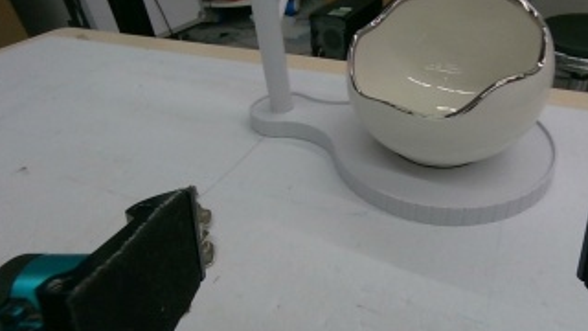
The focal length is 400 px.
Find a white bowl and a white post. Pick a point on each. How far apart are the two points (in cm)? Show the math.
White bowl: at (451, 67), depth: about 31.6 cm
White post: at (271, 59), depth: about 32.9 cm
Difference in the image plane: about 14.5 cm
Depth difference = 32.9 - 31.6 = 1.3 cm
Total distance = sqrt(difference in the image plane^2 + depth difference^2) = sqrt(14.5^2 + 1.3^2) = 14.6 cm
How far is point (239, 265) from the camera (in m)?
0.24
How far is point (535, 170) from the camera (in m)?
0.28
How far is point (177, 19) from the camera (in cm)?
245.0
